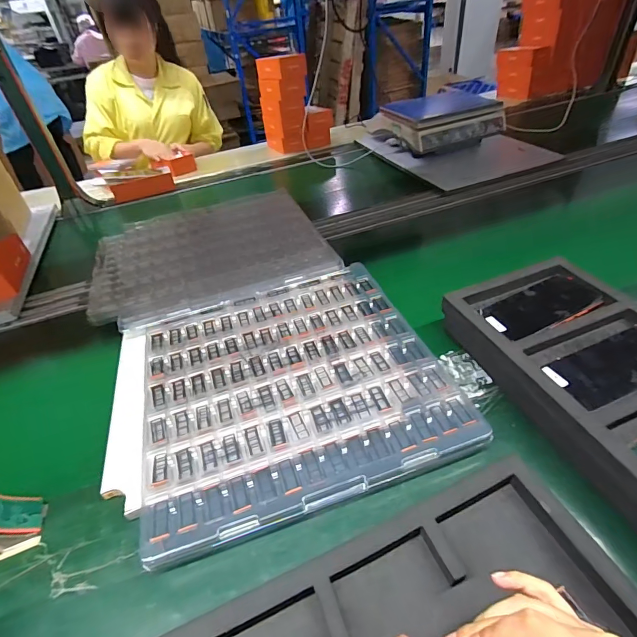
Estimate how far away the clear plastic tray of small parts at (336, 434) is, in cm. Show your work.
Opposite edges: (140, 557), (491, 426)
True span ≈ 53.2 cm
Span in pixels = √((491 - 140)² + (557 - 426)²) = 375 px
Focal length ≈ 380 px
Distance from the camera = focal length × true span / span in pixels = 380 × 53.2 / 375 = 53.9 cm
